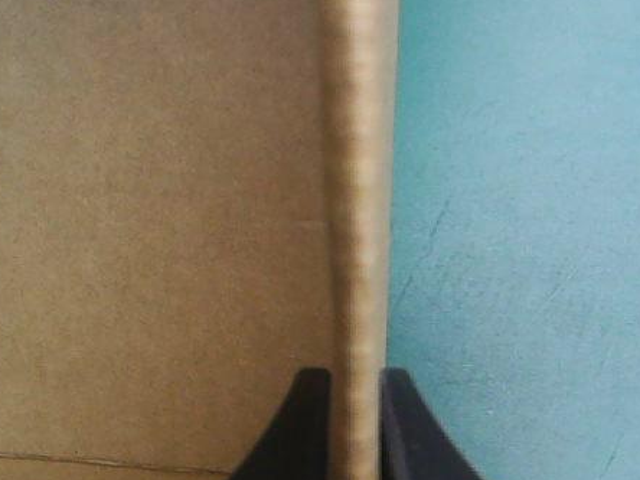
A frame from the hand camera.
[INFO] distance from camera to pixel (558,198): 17.1 in
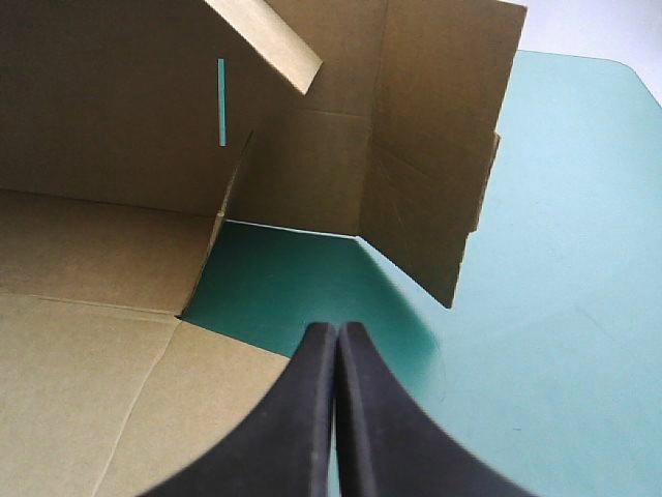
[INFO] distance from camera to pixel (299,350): 4.0 in
